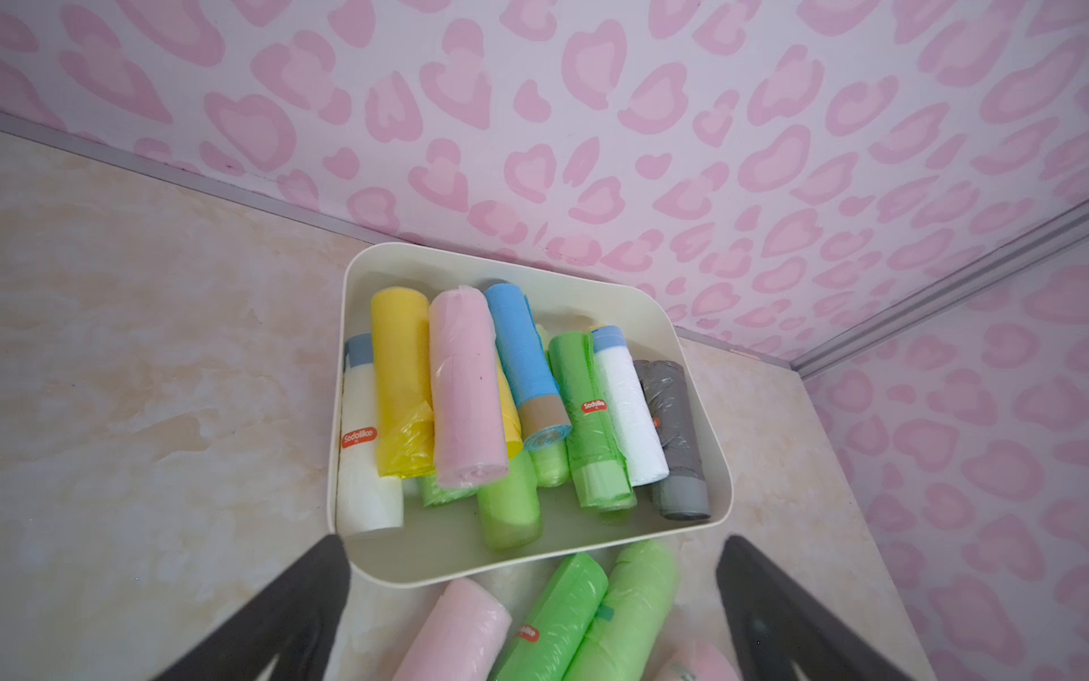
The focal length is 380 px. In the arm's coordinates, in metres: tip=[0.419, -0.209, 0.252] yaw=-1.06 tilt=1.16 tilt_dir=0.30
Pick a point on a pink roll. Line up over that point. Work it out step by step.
Pink roll: at (471, 441)
Going straight down, the gripper lands at: (380, 610)
Gap right in the image ~ 0.018 m
Gap up in the image ~ 0.077 m
Image right, in the arm's axes = (cos(yaw), sin(yaw)) = (cos(-1.06), sin(-1.06)) = (0.489, -0.872)
Image up, in the arm's axes = (-sin(yaw), cos(yaw)) = (0.872, 0.489)
Move = gap right * image right + gap up * image up = 0.018 * (0.489, -0.872) + 0.077 * (0.872, 0.489) = (0.076, 0.022) m
Target = tip + move = (0.419, -0.209) + (0.076, 0.022) = (0.495, -0.187) m
Distance to move = sqrt(0.076**2 + 0.022**2) = 0.079 m
Lined up before moving (within 0.02 m)? 0.079 >= 0.02, so no
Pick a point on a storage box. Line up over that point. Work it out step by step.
Storage box: at (565, 310)
Going straight down, the gripper lands at: (380, 610)
Gap right in the image ~ 0.144 m
Gap up in the image ~ 0.288 m
Image right, in the arm's axes = (cos(yaw), sin(yaw)) = (cos(-1.06), sin(-1.06)) = (0.489, -0.872)
Image up, in the arm's axes = (-sin(yaw), cos(yaw)) = (0.872, 0.489)
Move = gap right * image right + gap up * image up = 0.144 * (0.489, -0.872) + 0.288 * (0.872, 0.489) = (0.322, 0.015) m
Target = tip + move = (0.419, -0.209) + (0.322, 0.015) = (0.741, -0.194) m
Distance to move = sqrt(0.322**2 + 0.015**2) = 0.322 m
Lined up before moving (within 0.02 m)? 0.322 >= 0.02, so no
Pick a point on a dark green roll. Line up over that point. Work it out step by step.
Dark green roll: at (550, 634)
Going straight down, the gripper lands at: (380, 610)
Gap right in the image ~ 0.115 m
Gap up in the image ~ -0.012 m
Image right, in the arm's axes = (cos(yaw), sin(yaw)) = (cos(-1.06), sin(-1.06)) = (0.489, -0.872)
Image up, in the arm's axes = (-sin(yaw), cos(yaw)) = (0.872, 0.489)
Move = gap right * image right + gap up * image up = 0.115 * (0.489, -0.872) + (-0.012) * (0.872, 0.489) = (0.046, -0.106) m
Target = tip + move = (0.419, -0.209) + (0.046, -0.106) = (0.465, -0.315) m
Distance to move = sqrt(0.046**2 + (-0.106)**2) = 0.116 m
Lined up before moving (within 0.02 m)? 0.116 >= 0.02, so no
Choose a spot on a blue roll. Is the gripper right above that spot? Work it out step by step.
Blue roll: at (546, 424)
Going straight down, the gripper lands at: (380, 610)
Gap right in the image ~ 0.087 m
Gap up in the image ~ 0.114 m
Image right, in the arm's axes = (cos(yaw), sin(yaw)) = (cos(-1.06), sin(-1.06)) = (0.489, -0.872)
Image up, in the arm's axes = (-sin(yaw), cos(yaw)) = (0.872, 0.489)
Move = gap right * image right + gap up * image up = 0.087 * (0.489, -0.872) + 0.114 * (0.872, 0.489) = (0.142, -0.020) m
Target = tip + move = (0.419, -0.209) + (0.142, -0.020) = (0.561, -0.229) m
Distance to move = sqrt(0.142**2 + (-0.020)**2) = 0.143 m
Lined up (within 0.02 m)? 0.143 >= 0.02, so no
